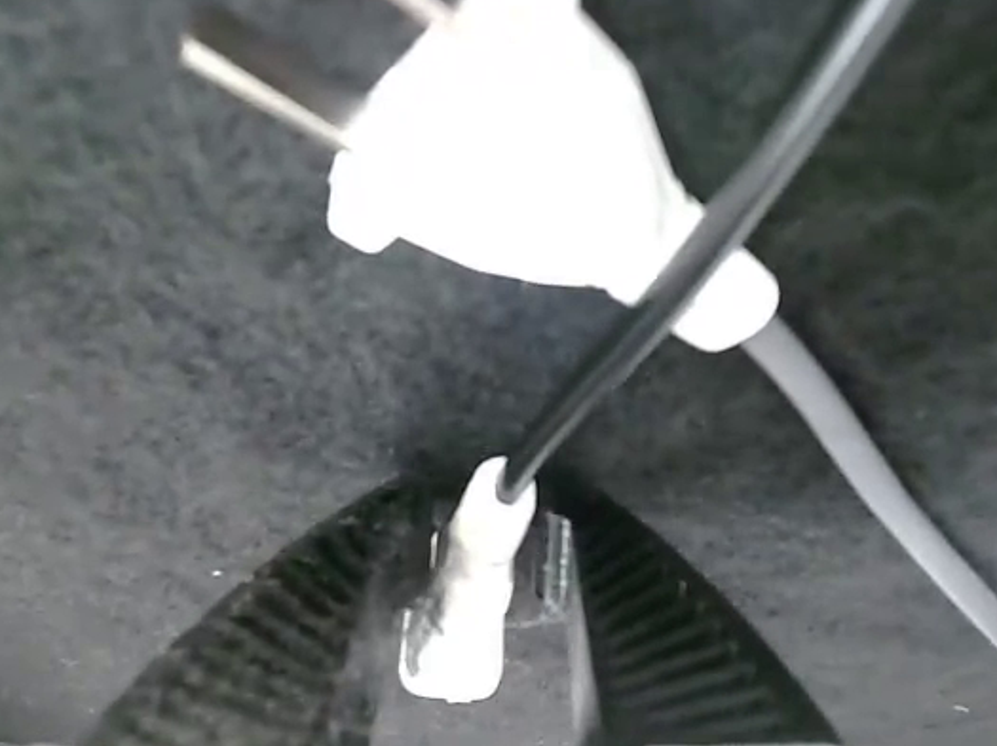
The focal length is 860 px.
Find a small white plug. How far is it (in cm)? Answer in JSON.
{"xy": [502, 152], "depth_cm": 7.0}
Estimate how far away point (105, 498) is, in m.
0.134
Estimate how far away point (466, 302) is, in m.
0.093
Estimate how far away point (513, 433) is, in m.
0.112
